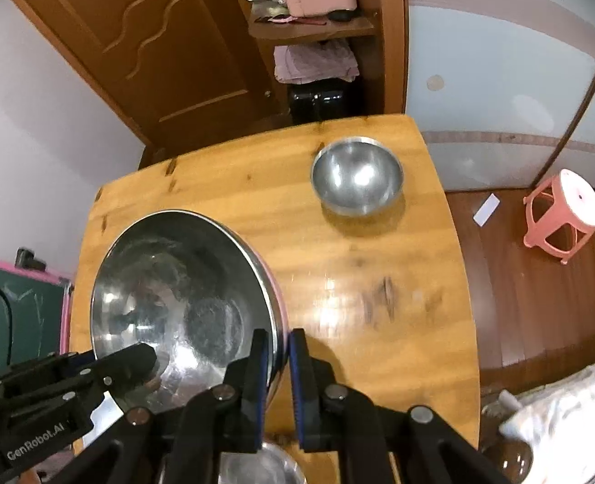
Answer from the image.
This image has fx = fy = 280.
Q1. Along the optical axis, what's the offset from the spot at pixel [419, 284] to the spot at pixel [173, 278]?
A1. -15.5 centimetres

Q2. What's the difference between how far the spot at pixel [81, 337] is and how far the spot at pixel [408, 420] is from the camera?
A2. 31.3 centimetres

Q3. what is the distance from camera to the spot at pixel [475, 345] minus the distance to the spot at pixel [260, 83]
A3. -97.2 centimetres

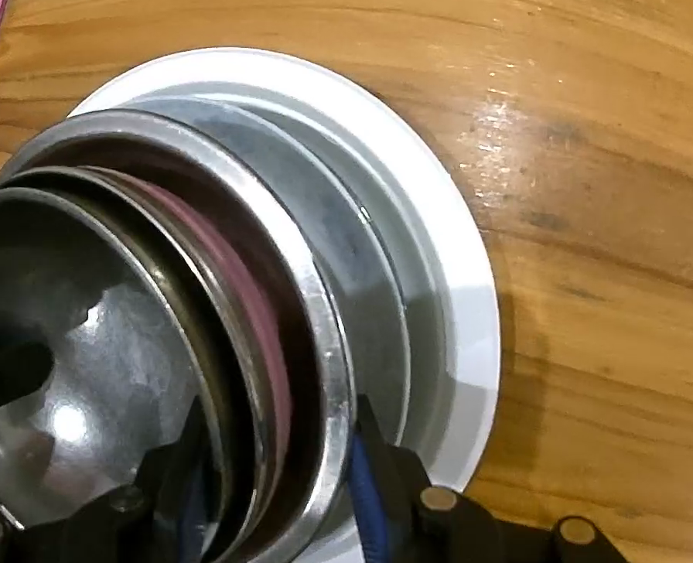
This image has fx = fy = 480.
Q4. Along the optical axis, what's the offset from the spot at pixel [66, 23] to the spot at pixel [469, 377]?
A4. -5.0 centimetres

